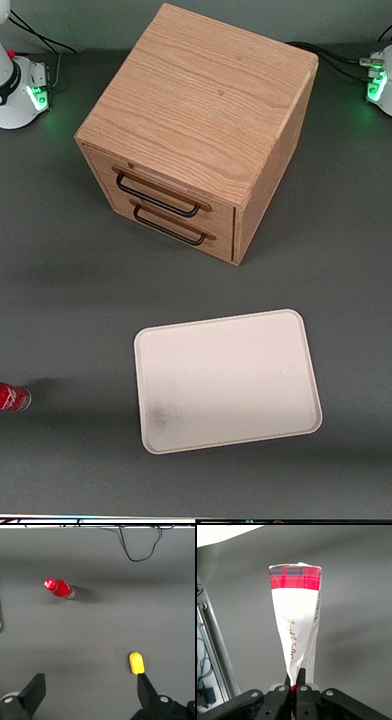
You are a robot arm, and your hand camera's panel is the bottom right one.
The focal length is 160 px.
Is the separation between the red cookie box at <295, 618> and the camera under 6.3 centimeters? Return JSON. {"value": false}
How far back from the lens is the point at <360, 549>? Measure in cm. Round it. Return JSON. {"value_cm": 45}
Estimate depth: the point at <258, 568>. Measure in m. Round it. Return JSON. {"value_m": 0.52}
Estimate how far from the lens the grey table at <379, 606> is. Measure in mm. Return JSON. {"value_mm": 456}
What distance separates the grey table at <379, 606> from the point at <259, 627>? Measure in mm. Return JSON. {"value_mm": 388}
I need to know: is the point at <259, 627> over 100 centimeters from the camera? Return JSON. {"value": false}
